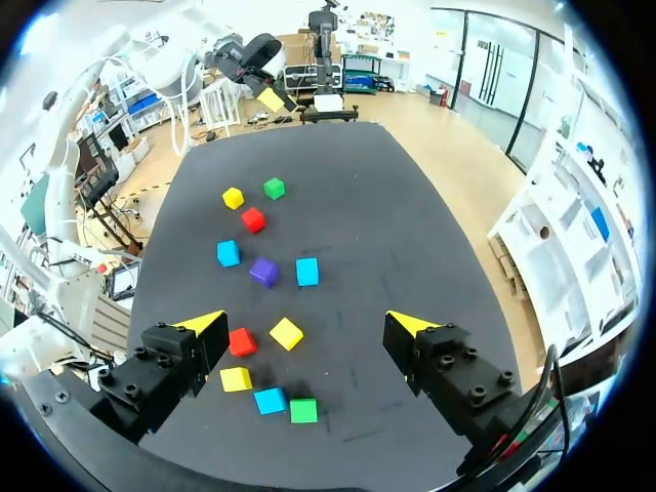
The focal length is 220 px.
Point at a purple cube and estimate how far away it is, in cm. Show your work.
Location: (264, 271)
Opposite edges: (254, 264), (276, 279)
Apparent size = sqrt((276 - 254)**2 + (279 - 264)**2) = 27 px
True size ~ 3.9 cm
Depth = focal length * true size / apparent size = 220 * 3.9 / 27 = 31.8 cm
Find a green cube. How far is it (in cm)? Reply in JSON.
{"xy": [301, 409], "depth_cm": 19.5}
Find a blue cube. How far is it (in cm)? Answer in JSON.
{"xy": [270, 400], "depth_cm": 20.1}
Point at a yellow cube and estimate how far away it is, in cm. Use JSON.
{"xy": [285, 332], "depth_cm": 25.5}
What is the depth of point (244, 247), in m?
0.37
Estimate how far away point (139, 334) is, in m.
0.26
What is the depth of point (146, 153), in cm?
232.0
